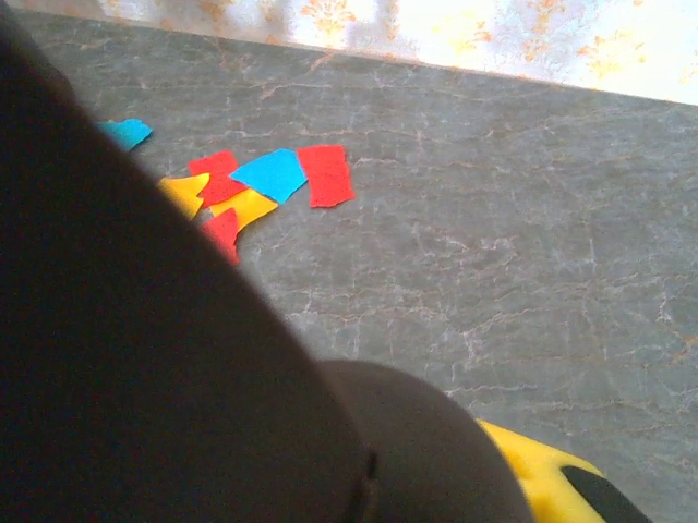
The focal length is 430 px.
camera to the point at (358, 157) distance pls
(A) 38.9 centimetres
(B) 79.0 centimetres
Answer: A
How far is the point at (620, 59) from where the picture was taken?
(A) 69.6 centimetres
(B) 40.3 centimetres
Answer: B
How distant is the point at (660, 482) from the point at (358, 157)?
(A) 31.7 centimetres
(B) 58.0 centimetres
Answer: A
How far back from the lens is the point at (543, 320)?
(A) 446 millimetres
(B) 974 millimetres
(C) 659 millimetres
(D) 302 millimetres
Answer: D
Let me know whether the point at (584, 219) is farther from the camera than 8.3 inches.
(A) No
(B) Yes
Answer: B
